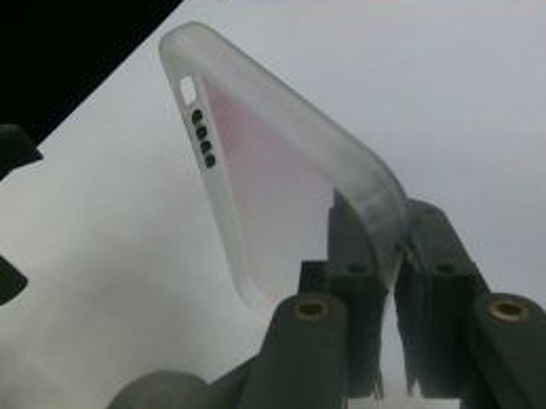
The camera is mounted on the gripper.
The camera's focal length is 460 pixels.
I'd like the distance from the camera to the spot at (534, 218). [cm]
21.5 centimeters
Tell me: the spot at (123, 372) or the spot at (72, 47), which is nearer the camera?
The spot at (123, 372)
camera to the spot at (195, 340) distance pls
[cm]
27.1 centimeters
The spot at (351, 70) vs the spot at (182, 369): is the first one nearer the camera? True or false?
False
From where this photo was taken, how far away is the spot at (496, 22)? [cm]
30.8 centimeters
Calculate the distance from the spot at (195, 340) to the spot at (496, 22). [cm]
29.3 centimeters
